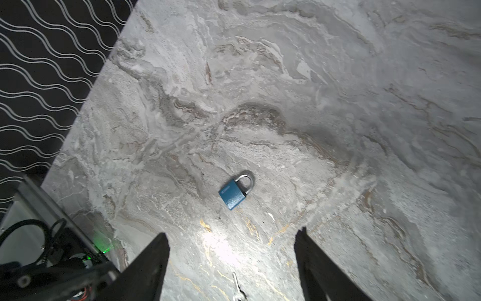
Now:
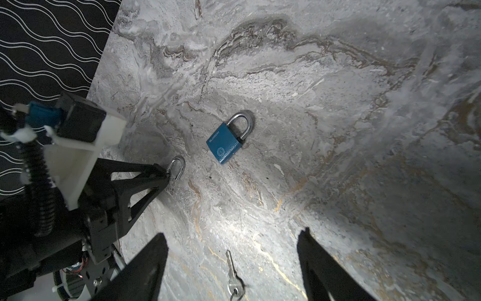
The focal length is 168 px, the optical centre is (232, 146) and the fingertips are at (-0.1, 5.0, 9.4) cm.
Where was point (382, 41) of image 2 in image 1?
[333, 146]
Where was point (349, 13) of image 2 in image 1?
[317, 122]
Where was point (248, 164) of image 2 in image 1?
[250, 211]
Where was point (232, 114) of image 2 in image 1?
[238, 172]
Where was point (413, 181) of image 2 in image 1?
[343, 231]
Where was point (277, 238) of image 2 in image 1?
[269, 263]
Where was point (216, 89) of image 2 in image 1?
[225, 149]
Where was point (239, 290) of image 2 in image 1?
[242, 299]
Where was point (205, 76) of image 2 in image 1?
[215, 136]
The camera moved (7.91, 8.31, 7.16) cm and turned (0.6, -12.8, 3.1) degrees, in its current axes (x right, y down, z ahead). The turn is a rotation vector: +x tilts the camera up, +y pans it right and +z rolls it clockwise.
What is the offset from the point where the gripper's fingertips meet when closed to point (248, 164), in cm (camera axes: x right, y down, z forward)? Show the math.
Match in image 1: (250, 211)
Lens distortion: small, but non-square pixels can throw off triangulation
Depth by eye: about 20.0 cm
Right of the camera = (x - centre x) * depth / focal length = (248 - 232) * 20.0 / 168 = 1.9 cm
Down from the camera = (y - centre y) * depth / focal length = (164 - 146) * 20.0 / 168 = 2.1 cm
Offset = (right, down, depth) - fingertips = (1.9, 2.1, 20.0) - (-0.1, 5.0, 9.4) = (2.0, -2.9, 10.6) cm
Between the fingers? no
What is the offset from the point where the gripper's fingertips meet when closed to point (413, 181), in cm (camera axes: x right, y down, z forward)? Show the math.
Match in image 1: (343, 231)
Lens distortion: small, but non-square pixels can throw off triangulation
Depth by eye: about 13.3 cm
Right of the camera: about 14.4 cm
Down from the camera: about 2.6 cm
Offset = (right, down, depth) - fingertips = (14.4, 2.6, 13.3) - (-0.1, 5.0, 9.4) = (14.5, -2.4, 3.9) cm
Between the fingers? no
